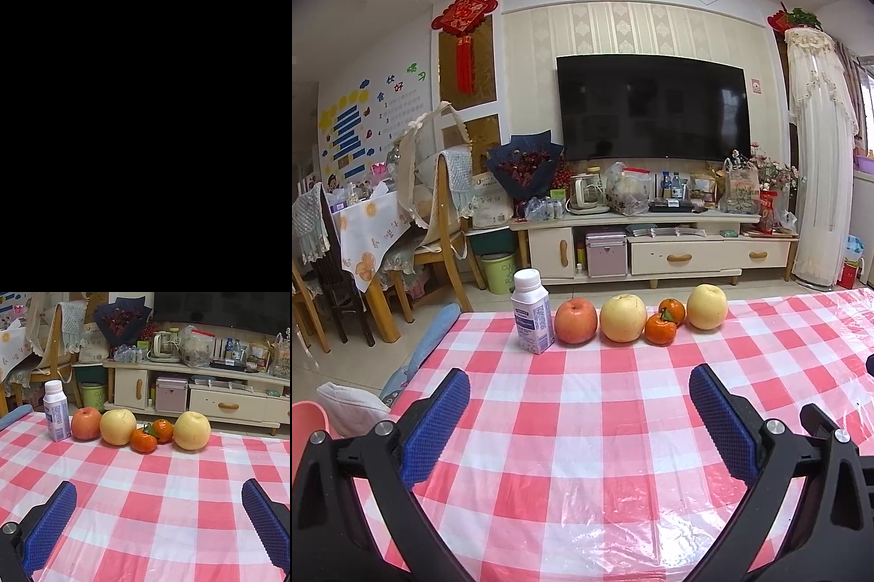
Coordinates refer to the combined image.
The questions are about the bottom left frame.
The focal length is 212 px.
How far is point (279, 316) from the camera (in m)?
1.328
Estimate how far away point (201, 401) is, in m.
1.451
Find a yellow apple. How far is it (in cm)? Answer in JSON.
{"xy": [118, 426], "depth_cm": 42.7}
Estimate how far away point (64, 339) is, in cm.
125.0
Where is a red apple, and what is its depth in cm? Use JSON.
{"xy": [86, 424], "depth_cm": 44.4}
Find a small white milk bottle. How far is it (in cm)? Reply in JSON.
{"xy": [56, 412], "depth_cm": 42.5}
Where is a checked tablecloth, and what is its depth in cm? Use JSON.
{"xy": [159, 506], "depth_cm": 30.1}
